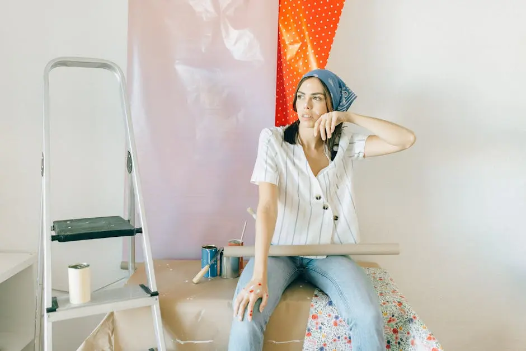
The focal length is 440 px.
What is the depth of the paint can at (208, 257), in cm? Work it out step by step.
Edge pixels: (208, 244), (208, 278)
Actual size parallel to the image plane ~ 12.4 cm
Size in pixels = 278 - 244 = 34 px
Distance = focal length * actual size / size in pixels = 440 * 12.4 / 34 = 160.5 cm
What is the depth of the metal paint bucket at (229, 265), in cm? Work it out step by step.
Edge pixels: (222, 253), (222, 277)
Actual size parallel to the image plane ~ 9.2 cm
Size in pixels = 277 - 253 = 24 px
Distance = focal length * actual size / size in pixels = 440 * 9.2 / 24 = 168.7 cm
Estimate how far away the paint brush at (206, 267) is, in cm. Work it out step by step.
Edge pixels: (222, 248), (193, 283)
Actual size parallel to the image plane ~ 16.2 cm
Size in pixels = sqrt((222 - 193)**2 + (283 - 248)**2) = 45 px
Distance = focal length * actual size / size in pixels = 440 * 16.2 / 45 = 158.4 cm
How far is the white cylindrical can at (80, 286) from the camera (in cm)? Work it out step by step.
Edge pixels: (79, 263), (80, 304)
Actual size parallel to the image plane ~ 11.5 cm
Size in pixels = sqrt((80 - 79)**2 + (304 - 263)**2) = 41 px
Distance = focal length * actual size / size in pixels = 440 * 11.5 / 41 = 123.4 cm
